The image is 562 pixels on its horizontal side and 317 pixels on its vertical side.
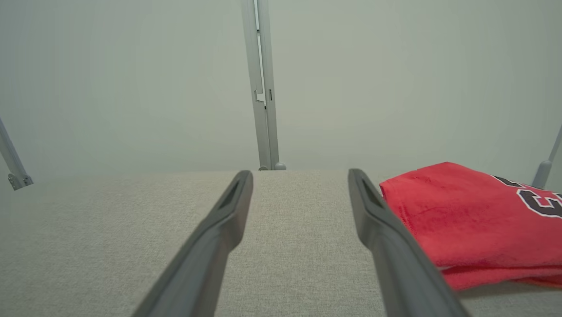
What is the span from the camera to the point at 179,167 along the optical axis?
90.8 cm

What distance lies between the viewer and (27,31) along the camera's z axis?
0.759 metres

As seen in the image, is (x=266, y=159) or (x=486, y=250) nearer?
(x=486, y=250)

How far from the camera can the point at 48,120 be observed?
0.884 metres

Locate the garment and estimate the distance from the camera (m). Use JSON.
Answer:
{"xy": [476, 217], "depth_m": 0.250}

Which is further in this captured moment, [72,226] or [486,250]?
[72,226]

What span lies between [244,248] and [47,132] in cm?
104.7

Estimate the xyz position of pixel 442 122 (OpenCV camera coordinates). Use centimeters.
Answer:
(53.1, -11.7, 75.8)

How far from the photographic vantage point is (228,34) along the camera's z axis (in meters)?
0.726

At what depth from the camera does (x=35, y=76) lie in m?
0.820

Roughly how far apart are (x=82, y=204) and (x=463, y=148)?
104.6 cm

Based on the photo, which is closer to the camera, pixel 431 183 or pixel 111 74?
pixel 431 183

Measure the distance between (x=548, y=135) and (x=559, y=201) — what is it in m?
0.759

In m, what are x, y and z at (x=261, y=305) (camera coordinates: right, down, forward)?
(-0.019, 0.146, 0.240)

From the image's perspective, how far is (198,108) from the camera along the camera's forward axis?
0.818 m

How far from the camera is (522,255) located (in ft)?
0.699

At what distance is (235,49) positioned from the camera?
2.426 feet

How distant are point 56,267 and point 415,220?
1.471 feet
